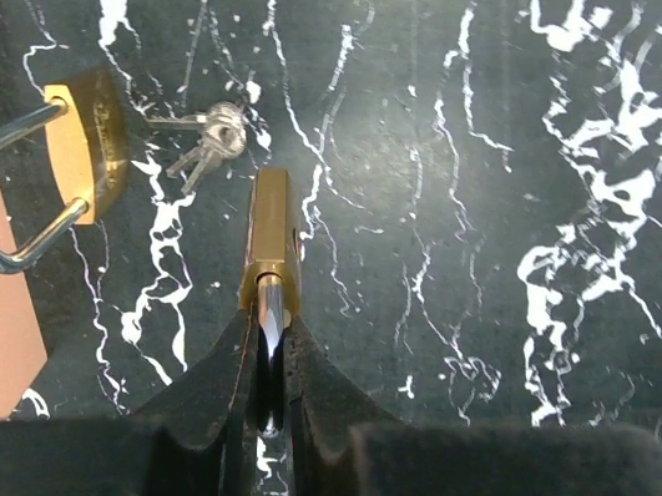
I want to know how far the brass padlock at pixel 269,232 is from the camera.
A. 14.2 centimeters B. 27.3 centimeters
A.
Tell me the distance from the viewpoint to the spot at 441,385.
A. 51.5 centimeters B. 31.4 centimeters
B.
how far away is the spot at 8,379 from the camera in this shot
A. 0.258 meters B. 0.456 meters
A.
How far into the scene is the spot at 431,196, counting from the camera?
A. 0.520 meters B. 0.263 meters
B.
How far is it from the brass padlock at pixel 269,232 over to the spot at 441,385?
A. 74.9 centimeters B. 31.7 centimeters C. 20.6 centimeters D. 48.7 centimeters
C.
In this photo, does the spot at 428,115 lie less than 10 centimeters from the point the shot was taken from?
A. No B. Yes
A.
